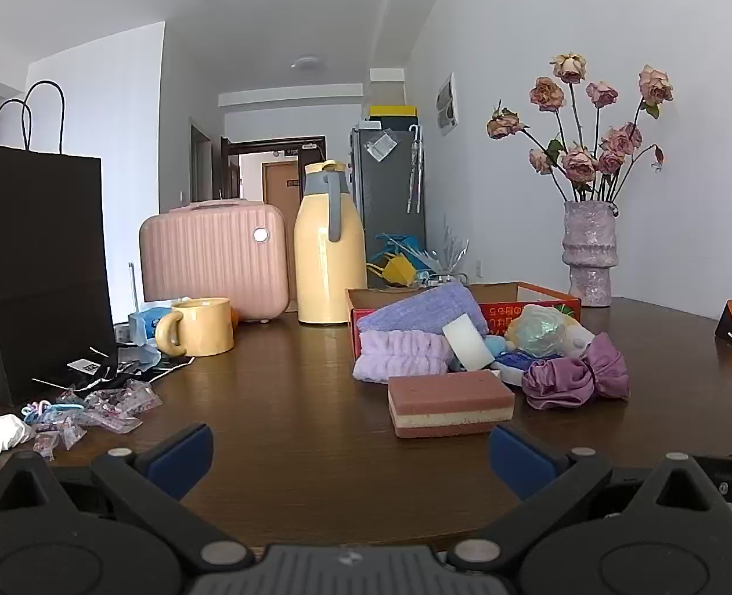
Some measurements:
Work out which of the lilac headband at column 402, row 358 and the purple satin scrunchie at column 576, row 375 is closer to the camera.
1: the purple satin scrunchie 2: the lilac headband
1
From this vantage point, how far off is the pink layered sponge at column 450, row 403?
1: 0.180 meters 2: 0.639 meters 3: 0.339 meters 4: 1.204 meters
3
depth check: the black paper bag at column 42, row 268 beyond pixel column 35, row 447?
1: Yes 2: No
1
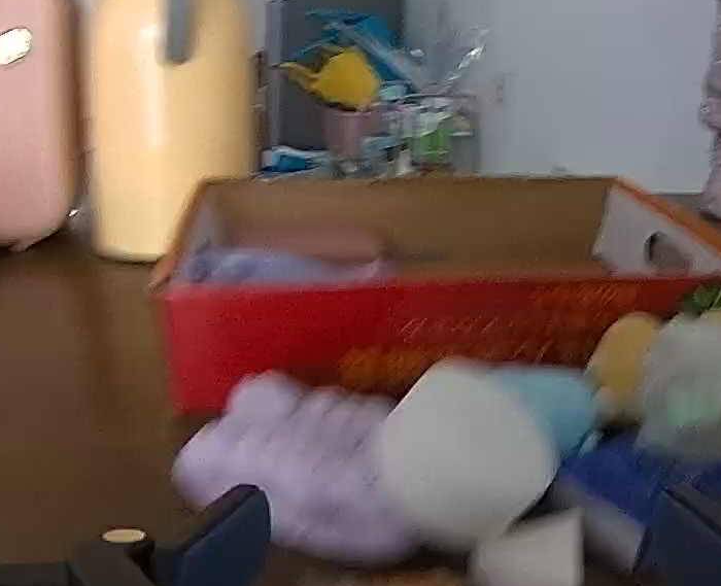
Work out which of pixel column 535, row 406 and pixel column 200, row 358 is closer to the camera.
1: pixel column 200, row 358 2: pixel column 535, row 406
2
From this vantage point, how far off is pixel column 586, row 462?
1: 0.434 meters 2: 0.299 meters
2
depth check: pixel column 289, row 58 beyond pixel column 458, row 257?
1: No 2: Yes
2
